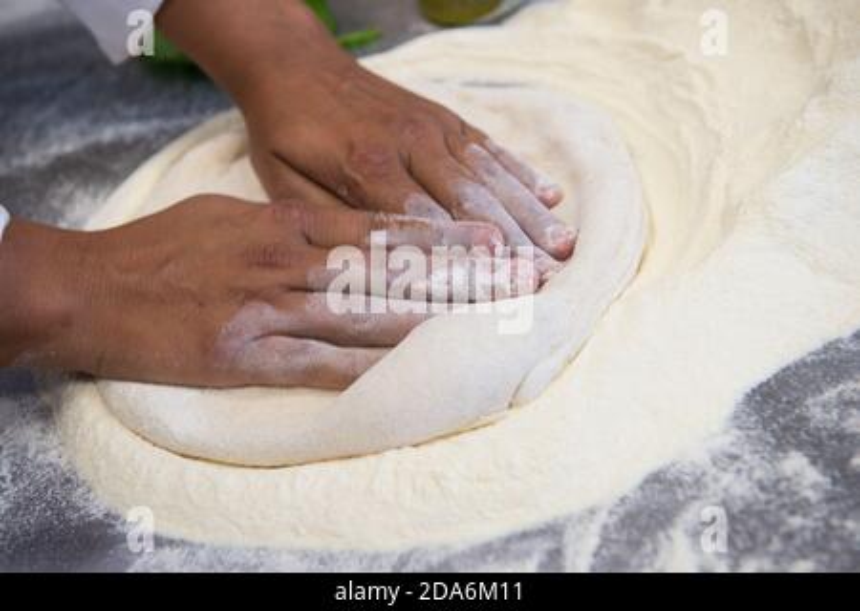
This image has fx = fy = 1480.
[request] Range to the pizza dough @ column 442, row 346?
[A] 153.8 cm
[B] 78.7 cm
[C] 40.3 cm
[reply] [B] 78.7 cm
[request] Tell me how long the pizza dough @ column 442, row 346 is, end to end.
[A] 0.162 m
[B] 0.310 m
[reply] [B] 0.310 m
